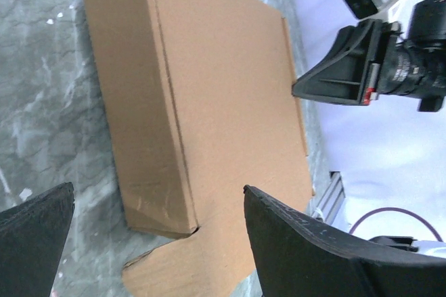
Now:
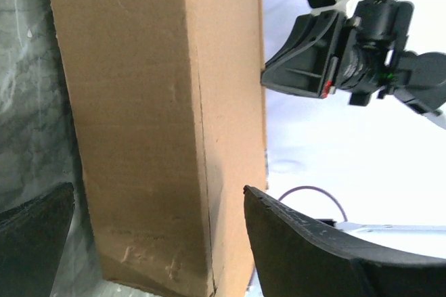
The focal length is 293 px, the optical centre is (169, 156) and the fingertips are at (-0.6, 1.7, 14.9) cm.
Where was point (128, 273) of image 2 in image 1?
[141, 220]
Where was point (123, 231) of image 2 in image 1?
[136, 184]
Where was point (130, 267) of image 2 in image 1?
[143, 212]
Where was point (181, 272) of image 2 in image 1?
[171, 209]
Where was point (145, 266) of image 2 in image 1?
[151, 210]
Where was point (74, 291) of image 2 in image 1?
[111, 237]
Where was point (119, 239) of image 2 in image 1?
[134, 193]
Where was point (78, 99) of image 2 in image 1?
[109, 105]
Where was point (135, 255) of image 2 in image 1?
[144, 202]
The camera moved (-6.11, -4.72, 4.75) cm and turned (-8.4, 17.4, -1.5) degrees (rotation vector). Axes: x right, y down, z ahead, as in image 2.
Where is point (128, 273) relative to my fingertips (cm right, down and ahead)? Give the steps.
In image 1: (141, 220)
Lens distortion: small
Corrected for the turn = (141, 220) rotated by (8.4, -17.4, 1.5) degrees = (46, 177)
Shift in y = 177 − 273 = -96 px
Pixels from centre = 177 − 156 = 21 px
Depth = (focal length × move down − pixels from centre × move ahead) ÷ shift = (293 × (-4.72) − 21 × 4.75) ÷ (-96) = (-1382.96 − 99.75) ÷ (-96) = -1482.71 ÷ (-96) = 15.4 cm
Right of the camera = (x − centre x) × depth ÷ focal length = (128 − 169) × 15.4 ÷ 293 = -2.2 cm
Down from the camera = (y − centre y) × depth ÷ focal length = (273 − 156) × 15.4 ÷ 293 = 6.1 cm
Offset = (right, down, depth) − fingertips = (-2.2, 6.1, 15.4) − (-0.6, 1.7, 14.9) = (-1.6, 4.4, 0.5) cm
Between the fingers? no
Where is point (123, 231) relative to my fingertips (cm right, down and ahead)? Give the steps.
In image 1: (136, 184)
Lens distortion: small
Corrected for the turn = (136, 184) rotated by (8.4, -17.4, 1.5) degrees = (40, 139)
Shift in y = 139 − 231 = -92 px
Pixels from centre = 139 − 156 = -17 px
Depth = (focal length × move down − pixels from centre × move ahead) ÷ shift = (293 × (-4.72) − (-17) × 4.75) ÷ (-92) = (-1382.96 − (-80.75)) ÷ (-92) = -1302.21 ÷ (-92) = 14.2 cm
Right of the camera = (x − centre x) × depth ÷ focal length = (123 − 169) × 14.2 ÷ 293 = -2.2 cm
Down from the camera = (y − centre y) × depth ÷ focal length = (231 − 156) × 14.2 ÷ 293 = 3.6 cm
Offset = (right, down, depth) − fingertips = (-2.2, 3.6, 14.2) − (-0.6, 1.7, 14.9) = (-1.6, 1.9, -0.7) cm
Between the fingers? yes
